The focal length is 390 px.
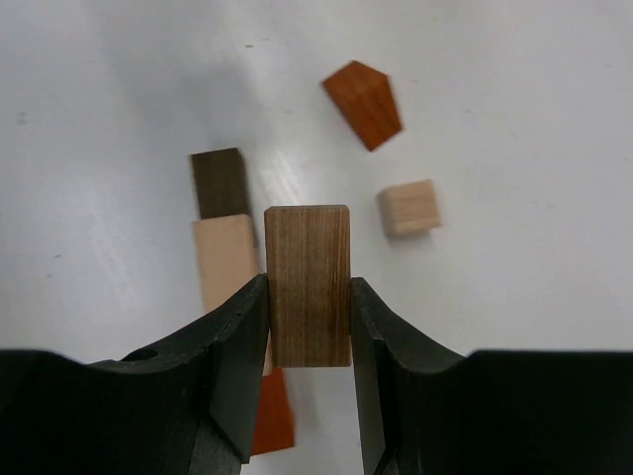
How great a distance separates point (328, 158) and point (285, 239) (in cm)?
13.6

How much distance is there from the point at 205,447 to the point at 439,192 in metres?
0.229

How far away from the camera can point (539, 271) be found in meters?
0.268

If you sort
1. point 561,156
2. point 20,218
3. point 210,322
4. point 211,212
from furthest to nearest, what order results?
point 561,156, point 20,218, point 211,212, point 210,322

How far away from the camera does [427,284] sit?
0.263 m

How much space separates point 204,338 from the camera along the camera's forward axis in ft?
0.278

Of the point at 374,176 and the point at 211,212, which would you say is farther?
the point at 374,176

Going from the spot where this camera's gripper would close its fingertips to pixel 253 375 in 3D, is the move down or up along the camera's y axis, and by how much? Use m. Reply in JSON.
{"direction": "down", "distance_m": 0.021}

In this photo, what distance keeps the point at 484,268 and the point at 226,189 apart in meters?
0.178

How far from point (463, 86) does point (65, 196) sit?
276 mm

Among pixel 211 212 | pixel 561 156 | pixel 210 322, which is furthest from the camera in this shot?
pixel 561 156

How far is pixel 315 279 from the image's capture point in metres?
0.139

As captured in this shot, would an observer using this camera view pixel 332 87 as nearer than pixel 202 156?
No

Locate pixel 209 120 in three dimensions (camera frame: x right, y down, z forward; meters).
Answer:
(-0.077, -0.076, 0.256)

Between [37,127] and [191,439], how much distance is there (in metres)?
0.268

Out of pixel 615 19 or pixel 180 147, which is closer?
pixel 180 147

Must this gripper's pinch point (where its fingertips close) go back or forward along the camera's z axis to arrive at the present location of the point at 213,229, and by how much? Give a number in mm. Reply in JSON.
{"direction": "forward", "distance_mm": 62}

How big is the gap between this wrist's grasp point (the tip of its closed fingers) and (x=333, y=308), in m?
0.015

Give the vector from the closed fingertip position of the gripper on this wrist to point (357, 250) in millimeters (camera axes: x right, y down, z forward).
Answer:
(27, -8, 111)

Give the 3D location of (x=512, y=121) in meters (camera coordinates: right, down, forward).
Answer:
(0.131, -0.080, 0.270)

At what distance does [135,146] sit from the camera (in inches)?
9.94

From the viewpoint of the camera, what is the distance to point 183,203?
25.3cm

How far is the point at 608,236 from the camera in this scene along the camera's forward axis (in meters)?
0.272

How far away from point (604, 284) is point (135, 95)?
347 mm

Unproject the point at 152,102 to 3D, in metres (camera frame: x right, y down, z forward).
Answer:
(-0.114, -0.087, 0.254)

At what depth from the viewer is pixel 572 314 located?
0.881ft

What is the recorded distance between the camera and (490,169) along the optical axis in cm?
26.8
